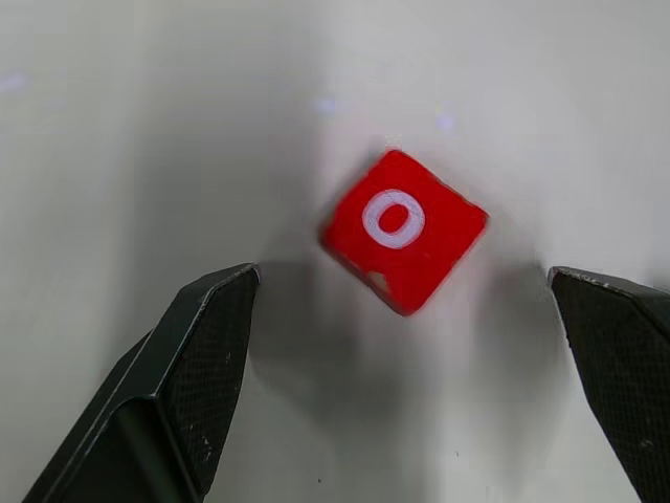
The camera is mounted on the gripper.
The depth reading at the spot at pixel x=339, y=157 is 11.3 centimeters.
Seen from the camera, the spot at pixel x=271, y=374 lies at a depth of 10.3 centimeters.
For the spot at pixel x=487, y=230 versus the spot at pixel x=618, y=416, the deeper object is the spot at pixel x=487, y=230.
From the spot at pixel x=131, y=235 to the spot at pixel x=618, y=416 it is 11.6 centimeters.
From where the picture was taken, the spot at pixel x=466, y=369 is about 10.5 centimeters away.
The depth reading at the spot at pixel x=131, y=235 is 10.8 centimeters.
